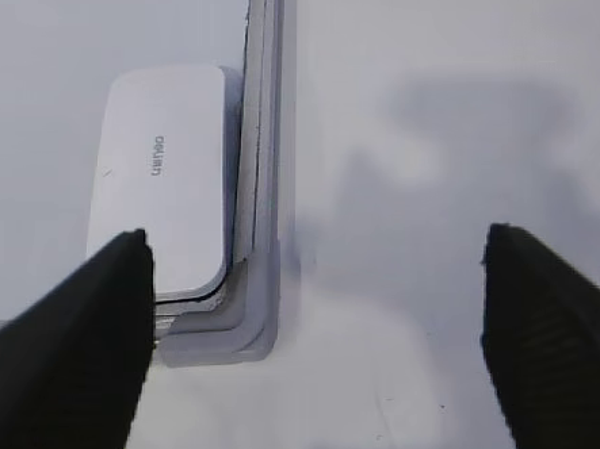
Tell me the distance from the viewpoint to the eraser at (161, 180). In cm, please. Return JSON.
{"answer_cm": 32.3}
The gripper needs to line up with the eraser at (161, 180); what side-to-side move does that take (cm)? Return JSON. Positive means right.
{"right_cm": -7.1}
